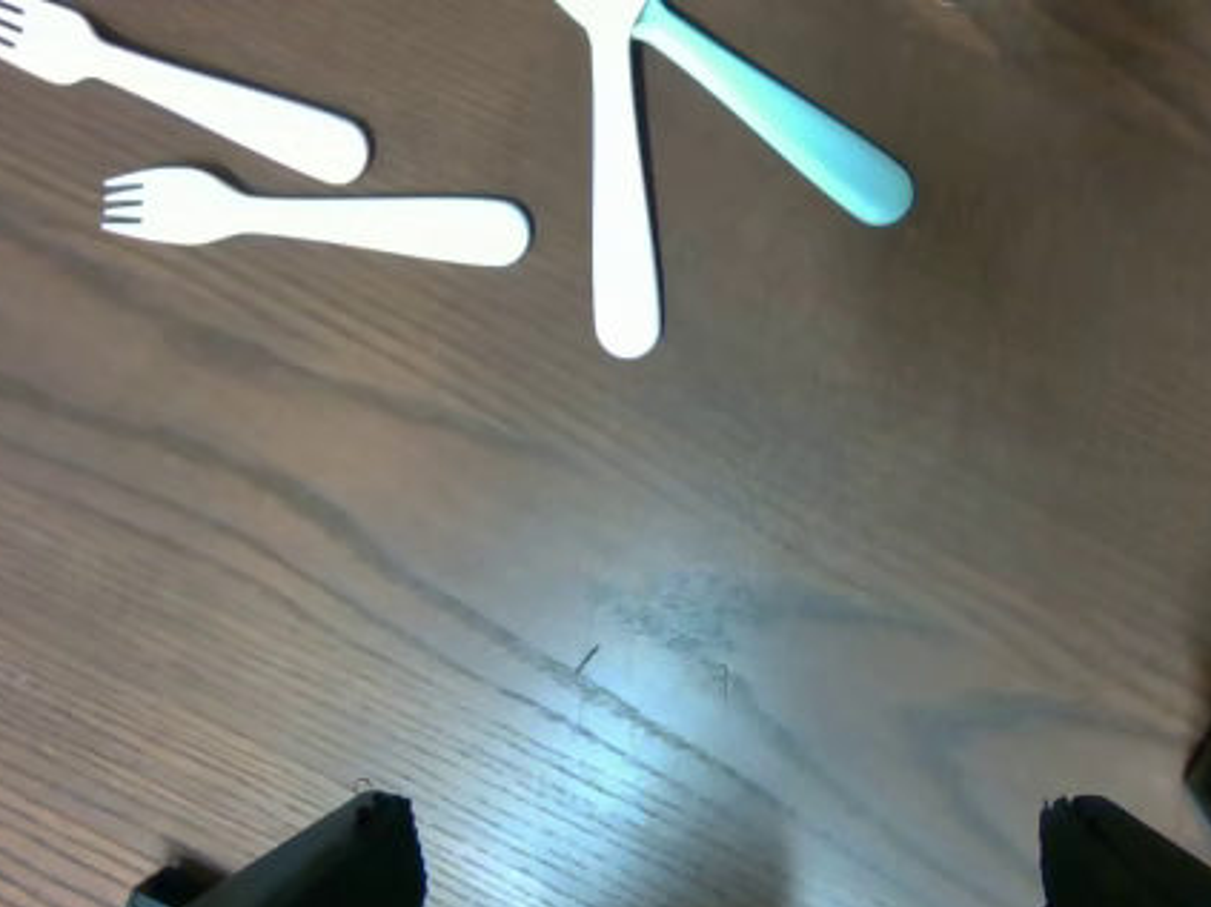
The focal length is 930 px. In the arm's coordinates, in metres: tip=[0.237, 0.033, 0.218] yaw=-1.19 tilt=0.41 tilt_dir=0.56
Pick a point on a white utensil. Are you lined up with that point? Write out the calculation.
White utensil: pixel (170, 204)
Spot straight below the gripper: (765, 577)
Error right in the picture ≈ -0.217 m
Error up in the picture ≈ 0.130 m
Picture right, in the arm's axes = (cos(yaw), sin(yaw)) = (cos(-1.19), sin(-1.19)) = (0.372, -0.928)
Picture up, in the arm's axes = (-sin(yaw), cos(yaw)) = (0.928, 0.372)
Move = error right × picture right + error up × picture up = -0.217 × (0.372, -0.928) + 0.130 × (0.928, 0.372) = (0.040, 0.250) m
Goal = tip + move = (0.237, 0.033) + (0.040, 0.250) = (0.277, 0.283) m
Length of the move = √(0.040² + 0.250²) = 0.253 m
Lined up (within 0.02 m)? 0.253 ≥ 0.02, so no
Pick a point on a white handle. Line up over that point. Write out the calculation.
White handle: pixel (296, 133)
Spot straight below the gripper: (765, 577)
Error right in the picture ≈ -0.169 m
Error up in the picture ≈ 0.155 m
Picture right, in the arm's axes = (cos(yaw), sin(yaw)) = (cos(-1.19), sin(-1.19)) = (0.372, -0.928)
Picture up, in the arm's axes = (-sin(yaw), cos(yaw)) = (0.928, 0.372)
Move = error right × picture right + error up × picture up = -0.169 × (0.372, -0.928) + 0.155 × (0.928, 0.372) = (0.081, 0.214) m
Goal = tip + move = (0.237, 0.033) + (0.081, 0.214) = (0.318, 0.247) m
Length of the move = √(0.081² + 0.214²) = 0.229 m
Lined up before the move (within 0.02 m)? 0.229 ≥ 0.02, so no
